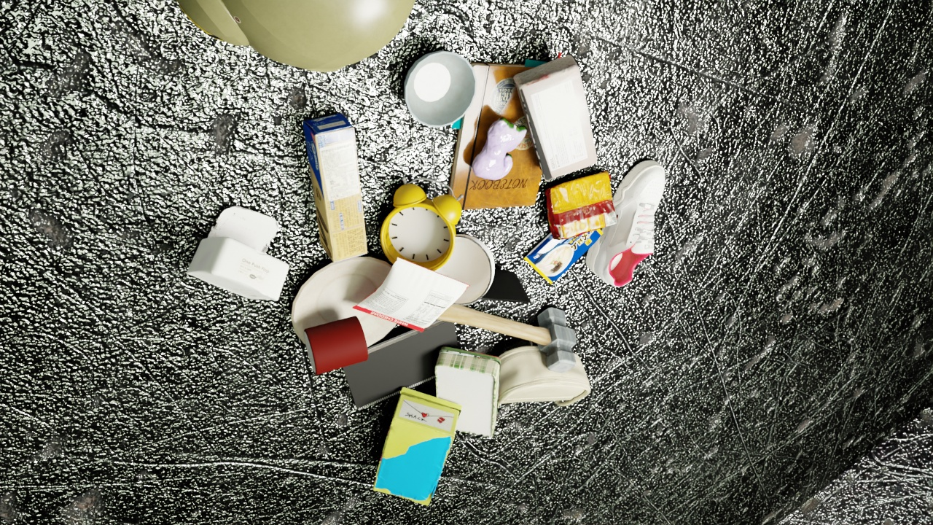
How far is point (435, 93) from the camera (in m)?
0.91
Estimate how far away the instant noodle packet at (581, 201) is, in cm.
115.5
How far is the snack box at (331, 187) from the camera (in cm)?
94.4
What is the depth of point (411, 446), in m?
1.22
